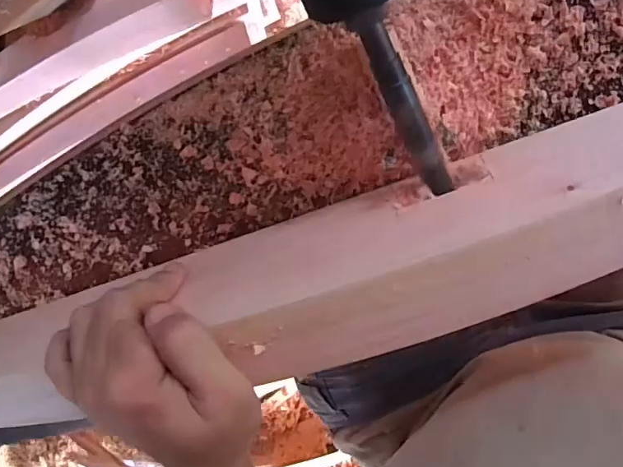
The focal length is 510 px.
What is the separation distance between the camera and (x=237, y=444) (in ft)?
0.82

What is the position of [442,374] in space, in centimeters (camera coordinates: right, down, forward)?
(10.6, 12.1, 40.5)

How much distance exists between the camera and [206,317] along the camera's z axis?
250mm

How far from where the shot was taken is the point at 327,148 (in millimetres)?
283

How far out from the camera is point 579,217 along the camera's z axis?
204 millimetres

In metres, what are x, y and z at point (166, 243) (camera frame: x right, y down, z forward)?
(-0.096, 0.008, 0.324)

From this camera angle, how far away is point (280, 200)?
0.30 m

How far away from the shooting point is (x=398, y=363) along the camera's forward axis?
410 mm

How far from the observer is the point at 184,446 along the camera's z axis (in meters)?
0.23

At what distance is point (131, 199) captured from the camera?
30.5 centimetres

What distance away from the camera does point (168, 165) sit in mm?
292

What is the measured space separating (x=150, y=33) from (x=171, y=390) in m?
0.55

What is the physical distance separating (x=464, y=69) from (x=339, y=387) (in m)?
0.30

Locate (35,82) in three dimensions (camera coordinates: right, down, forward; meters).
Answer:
(-0.483, -0.233, 0.742)
